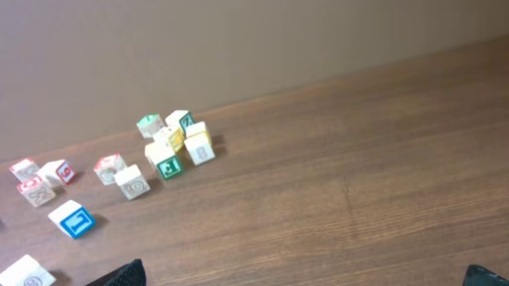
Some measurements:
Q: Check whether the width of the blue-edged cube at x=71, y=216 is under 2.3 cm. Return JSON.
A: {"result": false}
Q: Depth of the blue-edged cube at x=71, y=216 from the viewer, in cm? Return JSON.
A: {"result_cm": 38.2}
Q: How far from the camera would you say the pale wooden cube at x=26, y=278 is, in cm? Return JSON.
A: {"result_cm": 31.8}
